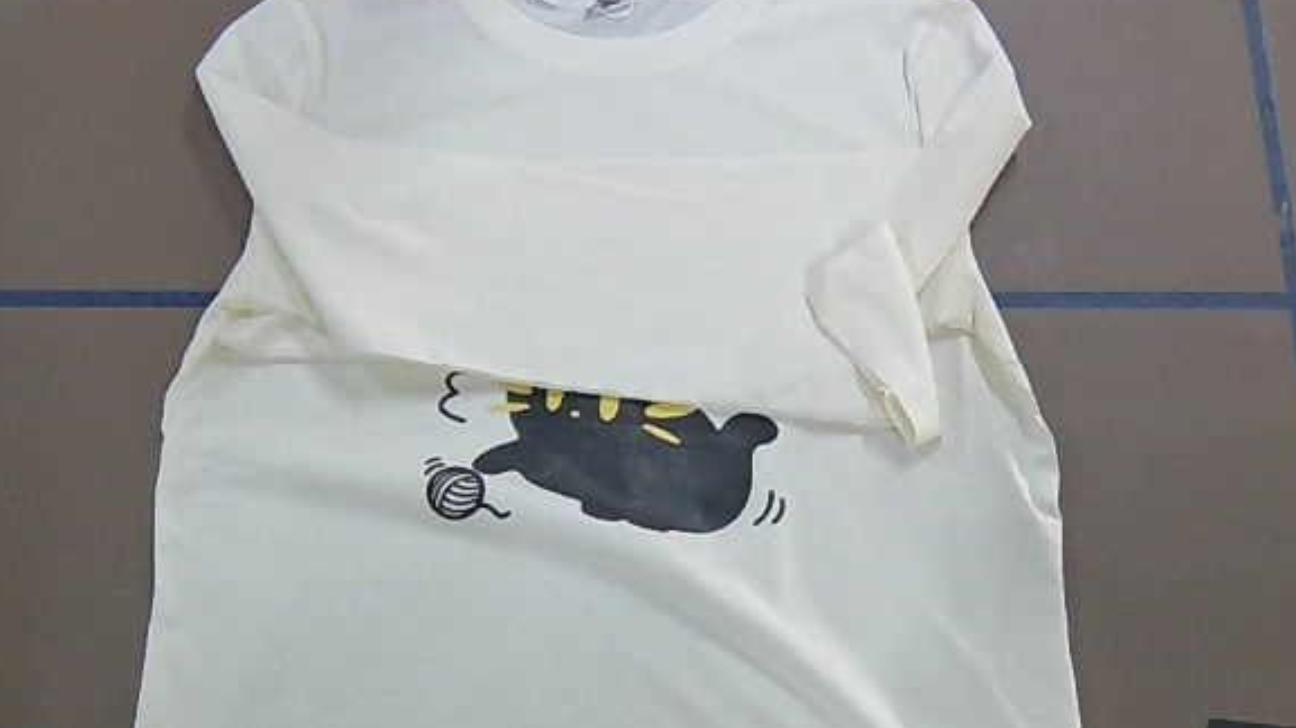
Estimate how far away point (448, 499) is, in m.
0.849
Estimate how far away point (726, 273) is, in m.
0.899
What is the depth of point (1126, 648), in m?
0.827
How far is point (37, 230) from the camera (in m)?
0.906
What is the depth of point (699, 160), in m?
0.931
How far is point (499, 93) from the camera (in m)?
0.940
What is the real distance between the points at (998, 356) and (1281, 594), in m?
0.197
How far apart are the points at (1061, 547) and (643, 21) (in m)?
0.408
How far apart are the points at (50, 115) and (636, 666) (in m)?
0.486
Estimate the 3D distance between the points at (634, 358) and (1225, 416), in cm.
33.3
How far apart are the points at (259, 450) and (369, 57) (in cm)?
26.3
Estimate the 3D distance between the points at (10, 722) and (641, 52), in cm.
52.4
